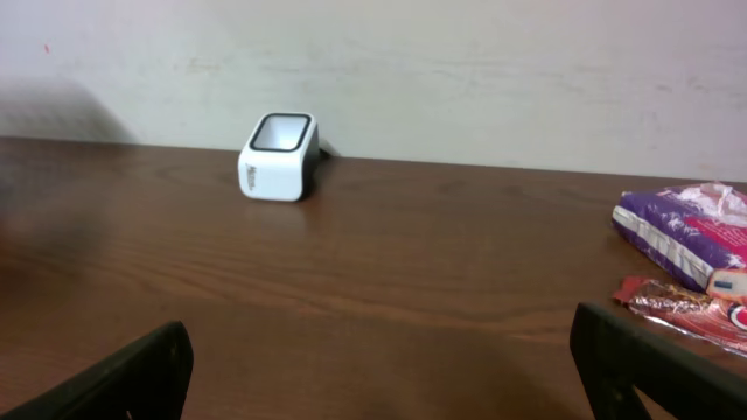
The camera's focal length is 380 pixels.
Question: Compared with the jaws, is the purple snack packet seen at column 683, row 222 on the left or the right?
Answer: Right.

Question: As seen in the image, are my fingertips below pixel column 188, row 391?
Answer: No.

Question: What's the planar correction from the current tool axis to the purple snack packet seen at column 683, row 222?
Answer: Right by 11.7 in and down by 3.5 in.

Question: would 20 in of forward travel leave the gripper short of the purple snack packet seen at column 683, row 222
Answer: No.

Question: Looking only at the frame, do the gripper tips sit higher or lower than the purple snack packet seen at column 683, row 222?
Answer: Lower.

